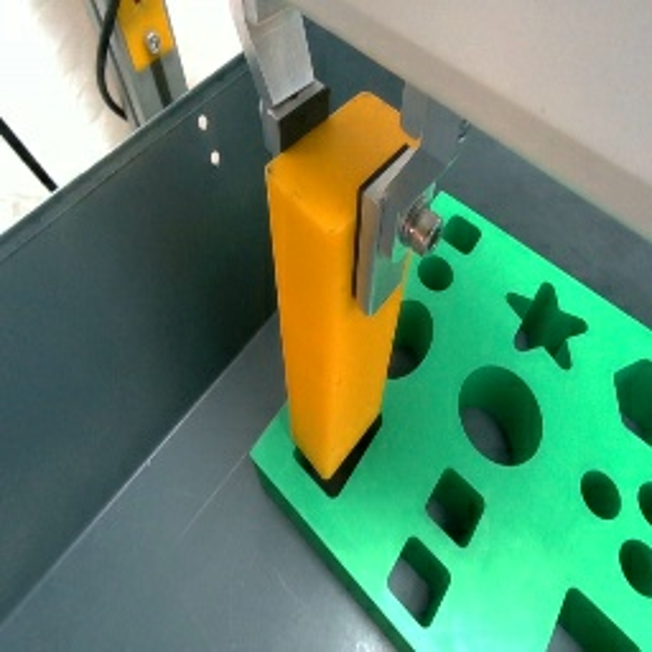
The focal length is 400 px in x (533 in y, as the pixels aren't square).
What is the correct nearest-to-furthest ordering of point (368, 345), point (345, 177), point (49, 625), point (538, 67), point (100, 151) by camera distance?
1. point (538, 67)
2. point (345, 177)
3. point (368, 345)
4. point (49, 625)
5. point (100, 151)

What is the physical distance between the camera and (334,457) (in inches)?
8.76

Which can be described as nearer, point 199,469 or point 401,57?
point 401,57

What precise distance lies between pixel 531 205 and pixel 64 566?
16.54 inches

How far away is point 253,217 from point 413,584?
0.225 meters

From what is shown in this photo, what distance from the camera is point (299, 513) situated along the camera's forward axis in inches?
9.13

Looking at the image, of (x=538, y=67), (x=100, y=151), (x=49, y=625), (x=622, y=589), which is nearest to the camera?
(x=538, y=67)

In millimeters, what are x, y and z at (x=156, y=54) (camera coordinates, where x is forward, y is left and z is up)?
(267, 110, 138)

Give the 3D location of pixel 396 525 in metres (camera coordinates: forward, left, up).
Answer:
(0.227, -0.044, -0.086)

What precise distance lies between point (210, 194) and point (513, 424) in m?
0.247

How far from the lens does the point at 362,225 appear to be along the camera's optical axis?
11.9 cm

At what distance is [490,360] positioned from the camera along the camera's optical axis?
0.270 metres

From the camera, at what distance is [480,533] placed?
224 millimetres

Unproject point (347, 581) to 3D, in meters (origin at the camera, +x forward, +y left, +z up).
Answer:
(0.239, -0.018, -0.116)

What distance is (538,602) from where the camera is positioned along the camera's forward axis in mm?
209

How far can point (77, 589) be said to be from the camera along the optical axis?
0.856 ft

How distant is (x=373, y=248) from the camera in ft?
0.396

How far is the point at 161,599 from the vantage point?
0.846 ft

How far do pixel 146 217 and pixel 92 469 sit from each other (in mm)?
134

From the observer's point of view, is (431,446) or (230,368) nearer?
(431,446)

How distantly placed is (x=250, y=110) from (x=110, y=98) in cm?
10.5

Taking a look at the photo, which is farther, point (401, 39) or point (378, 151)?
point (378, 151)

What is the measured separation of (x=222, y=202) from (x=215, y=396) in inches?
4.51
